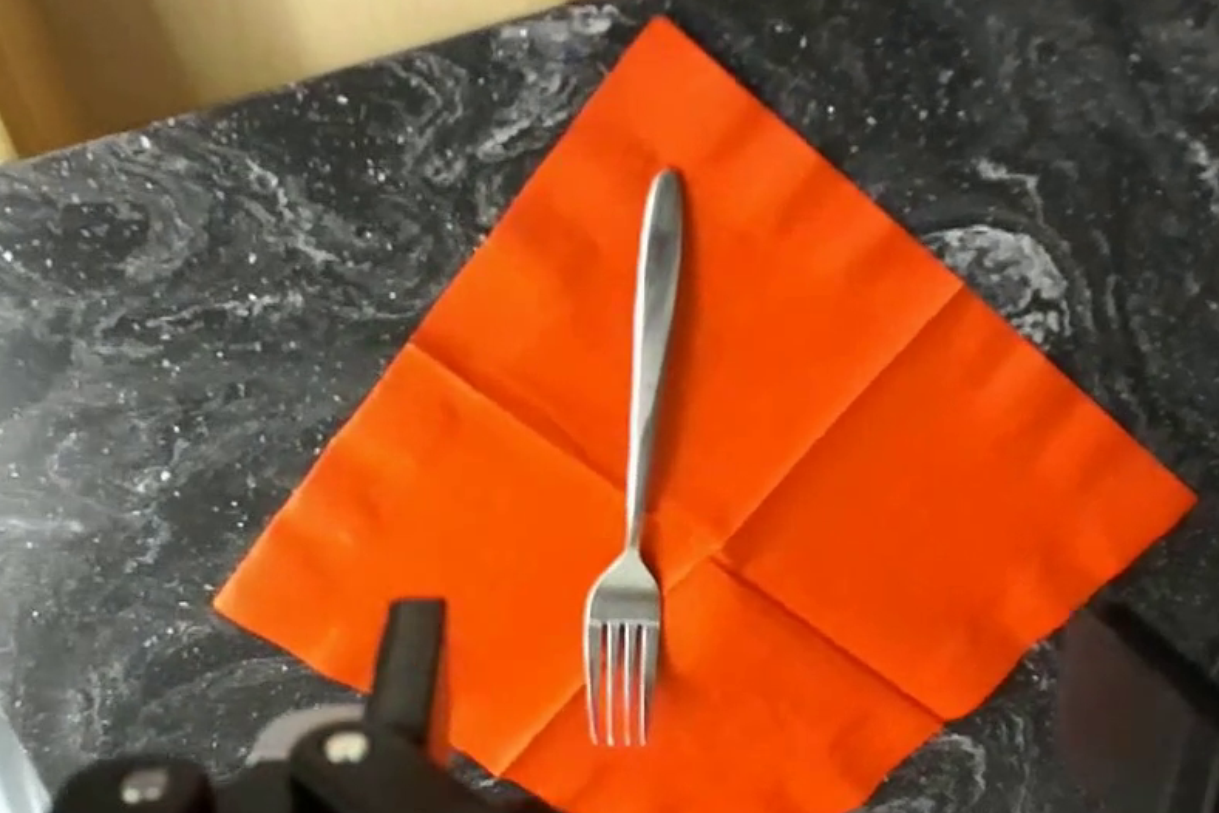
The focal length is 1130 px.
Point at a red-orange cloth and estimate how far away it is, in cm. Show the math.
Pixel: (904, 498)
Opposite edges: (481, 761), (929, 253)
Apparent size = √((929 − 481)² + (761 − 253)²) = 677 px
Real size ≈ 23.9 cm
Depth = focal length × real size ÷ apparent size = 1130 × 23.9 ÷ 677 = 39.9 cm
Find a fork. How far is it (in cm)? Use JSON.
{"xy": [623, 603], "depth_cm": 40.2}
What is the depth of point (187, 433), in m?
0.370
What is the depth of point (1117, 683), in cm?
14.4
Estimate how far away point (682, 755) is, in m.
0.436
